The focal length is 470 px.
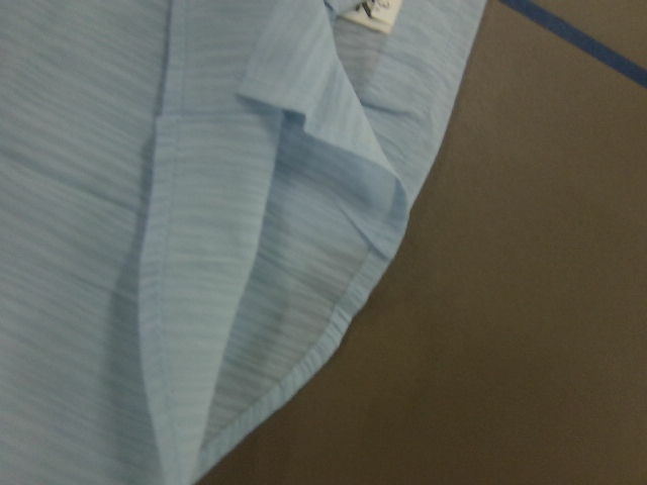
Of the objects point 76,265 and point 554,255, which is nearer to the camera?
point 76,265

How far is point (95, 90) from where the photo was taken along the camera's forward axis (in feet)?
0.599

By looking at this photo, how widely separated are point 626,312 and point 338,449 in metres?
0.160

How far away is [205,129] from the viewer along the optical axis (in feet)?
0.627

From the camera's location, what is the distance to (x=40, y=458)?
0.539 feet

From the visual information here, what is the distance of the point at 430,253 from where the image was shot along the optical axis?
0.696 feet

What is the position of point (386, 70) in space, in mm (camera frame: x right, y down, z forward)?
(29, -79, 215)

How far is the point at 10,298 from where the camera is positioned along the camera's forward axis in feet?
0.549

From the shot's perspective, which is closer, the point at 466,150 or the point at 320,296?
the point at 320,296

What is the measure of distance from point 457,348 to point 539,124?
0.394 ft

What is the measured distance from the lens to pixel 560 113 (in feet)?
0.785

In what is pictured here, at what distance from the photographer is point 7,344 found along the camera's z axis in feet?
0.543

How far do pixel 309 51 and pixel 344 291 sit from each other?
0.105m

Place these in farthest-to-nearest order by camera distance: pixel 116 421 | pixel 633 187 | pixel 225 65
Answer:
pixel 633 187 > pixel 225 65 > pixel 116 421

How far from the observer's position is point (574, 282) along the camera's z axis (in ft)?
0.752

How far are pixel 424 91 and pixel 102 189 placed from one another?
146mm

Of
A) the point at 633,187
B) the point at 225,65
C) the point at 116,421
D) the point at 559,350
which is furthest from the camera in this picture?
the point at 633,187

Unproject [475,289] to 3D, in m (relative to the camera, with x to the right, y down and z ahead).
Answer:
(0.070, 0.022, 0.216)

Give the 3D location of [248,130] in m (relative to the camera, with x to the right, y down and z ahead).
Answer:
(-0.032, -0.046, 0.195)

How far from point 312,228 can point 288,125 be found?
45 millimetres

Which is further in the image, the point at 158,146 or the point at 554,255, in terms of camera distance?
the point at 554,255

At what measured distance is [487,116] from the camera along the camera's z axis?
0.750ft

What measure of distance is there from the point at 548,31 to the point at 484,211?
106 mm
